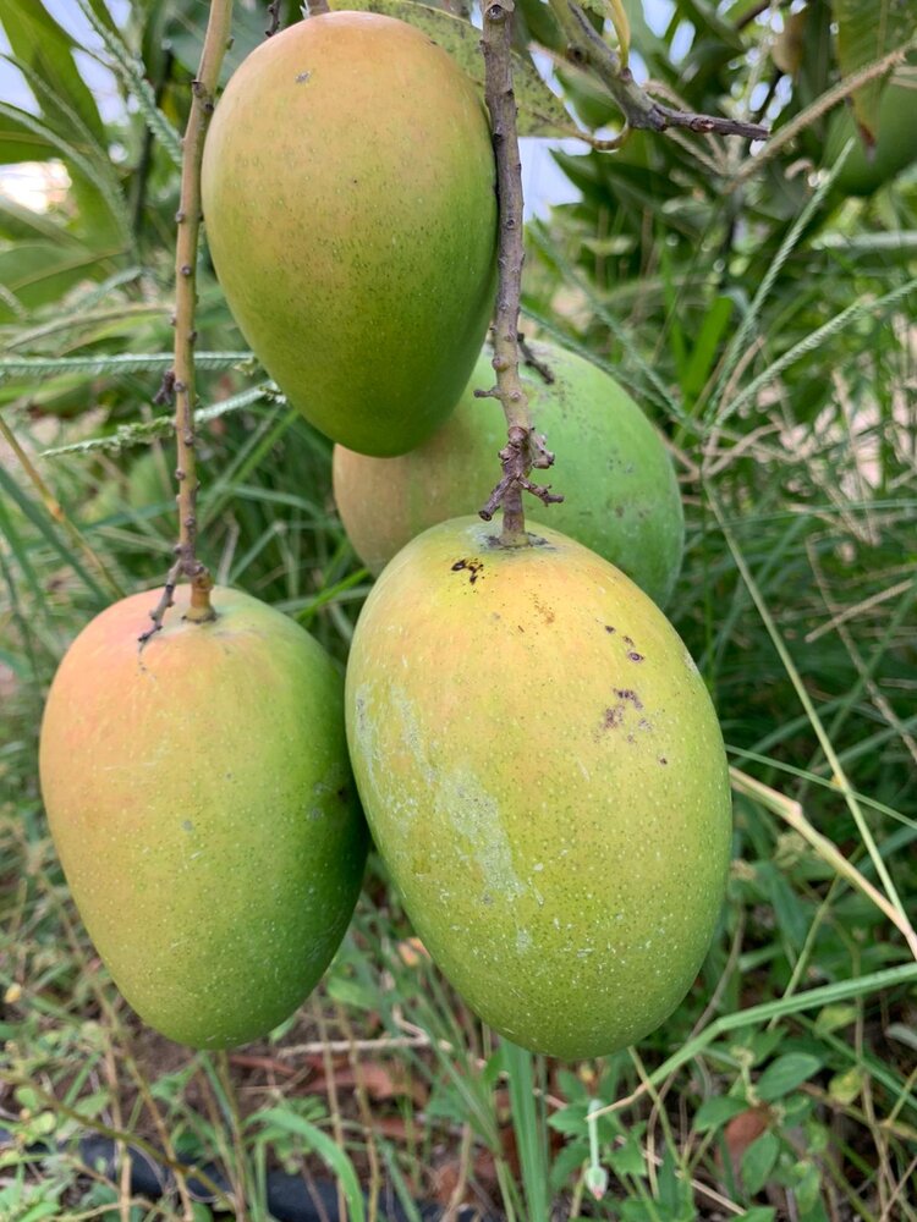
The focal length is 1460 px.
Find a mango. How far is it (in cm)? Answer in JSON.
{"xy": [541, 782], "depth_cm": 31.5}
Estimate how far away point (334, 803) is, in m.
0.36
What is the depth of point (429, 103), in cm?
33.4
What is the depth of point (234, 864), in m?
0.35
